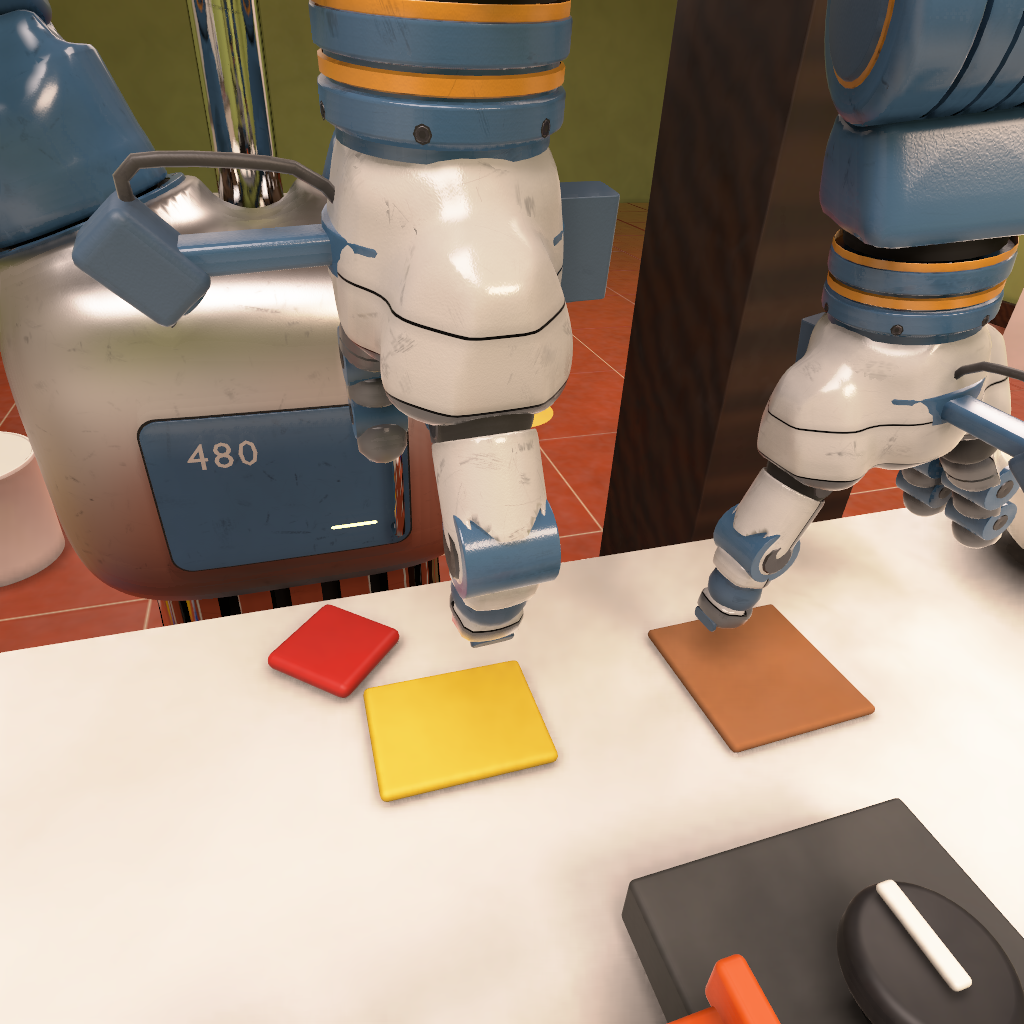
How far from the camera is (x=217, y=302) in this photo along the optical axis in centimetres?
44.3

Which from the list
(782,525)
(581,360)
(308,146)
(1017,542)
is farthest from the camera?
(308,146)

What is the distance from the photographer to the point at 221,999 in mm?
212

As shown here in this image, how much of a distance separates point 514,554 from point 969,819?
9.48 inches

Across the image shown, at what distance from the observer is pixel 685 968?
0.196 meters

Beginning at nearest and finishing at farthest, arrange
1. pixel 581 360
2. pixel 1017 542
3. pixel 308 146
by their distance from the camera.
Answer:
1. pixel 1017 542
2. pixel 581 360
3. pixel 308 146

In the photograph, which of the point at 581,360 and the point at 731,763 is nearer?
the point at 731,763

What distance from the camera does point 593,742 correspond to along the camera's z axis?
0.302 metres

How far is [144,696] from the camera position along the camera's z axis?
0.312 m

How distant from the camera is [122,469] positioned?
47.0 cm

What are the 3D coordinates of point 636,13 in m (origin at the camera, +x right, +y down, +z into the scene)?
(1.117, -4.474, 6.091)

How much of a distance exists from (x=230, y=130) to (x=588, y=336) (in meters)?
2.801

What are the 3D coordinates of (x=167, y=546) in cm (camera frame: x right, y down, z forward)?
(-25.8, 2.6, 50.8)

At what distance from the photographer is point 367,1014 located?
0.211 meters

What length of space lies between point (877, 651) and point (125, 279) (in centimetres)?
37.1

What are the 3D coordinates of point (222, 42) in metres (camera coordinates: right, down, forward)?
(-0.212, -0.344, 0.497)

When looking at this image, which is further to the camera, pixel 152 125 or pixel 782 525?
pixel 152 125

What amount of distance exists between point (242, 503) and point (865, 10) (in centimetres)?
45.4

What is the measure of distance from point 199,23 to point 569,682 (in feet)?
1.743

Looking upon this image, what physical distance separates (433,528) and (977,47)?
46.1cm

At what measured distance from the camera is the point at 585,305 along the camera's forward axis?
3662mm

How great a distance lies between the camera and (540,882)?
24.8cm

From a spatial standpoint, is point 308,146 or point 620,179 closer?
point 308,146
